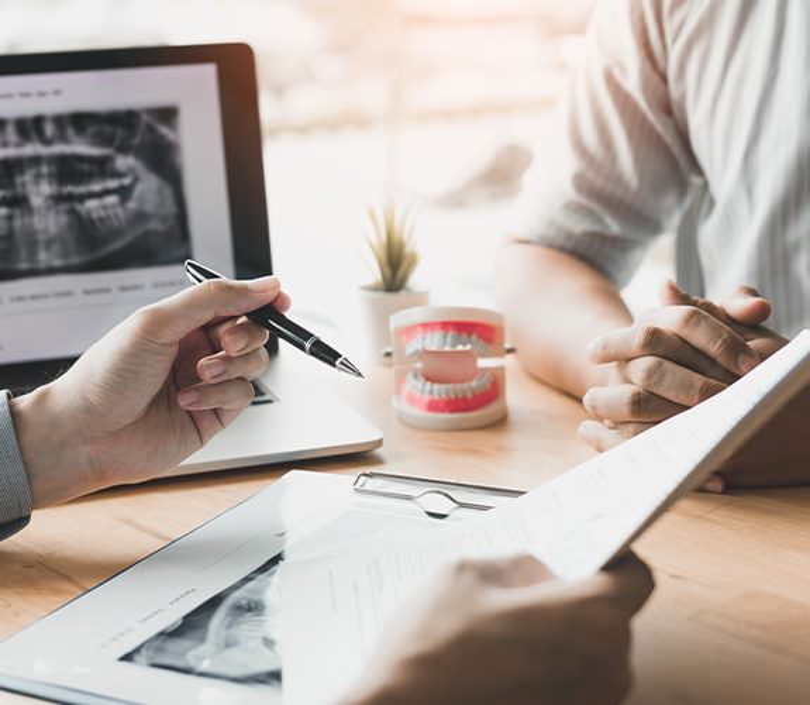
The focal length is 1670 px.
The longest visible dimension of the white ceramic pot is 0.059 metres.
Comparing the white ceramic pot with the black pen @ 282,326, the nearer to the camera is the black pen.
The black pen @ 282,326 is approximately 0.012 metres in width.
